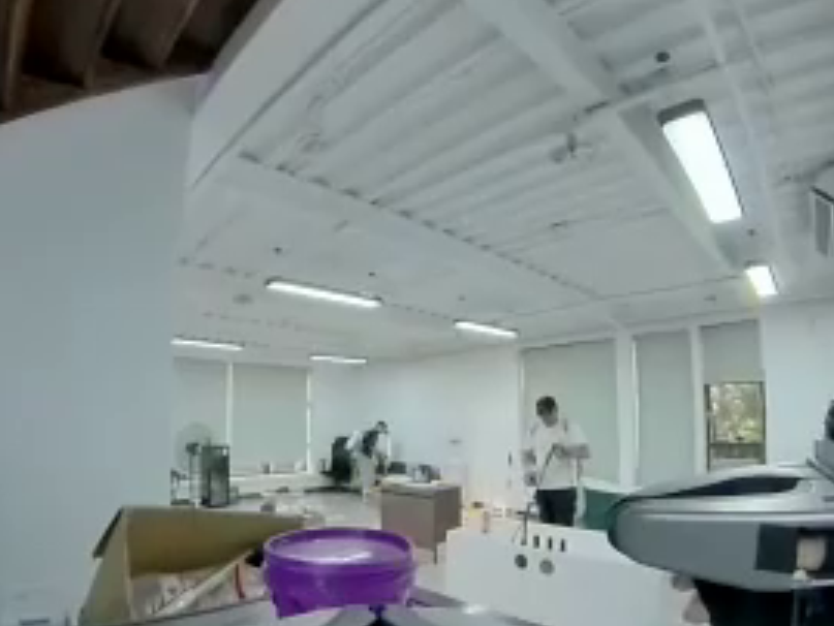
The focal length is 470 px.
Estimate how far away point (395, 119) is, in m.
2.20
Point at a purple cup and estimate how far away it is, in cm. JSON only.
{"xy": [342, 571], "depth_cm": 43.0}
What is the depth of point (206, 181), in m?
2.32
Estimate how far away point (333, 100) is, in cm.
205.7
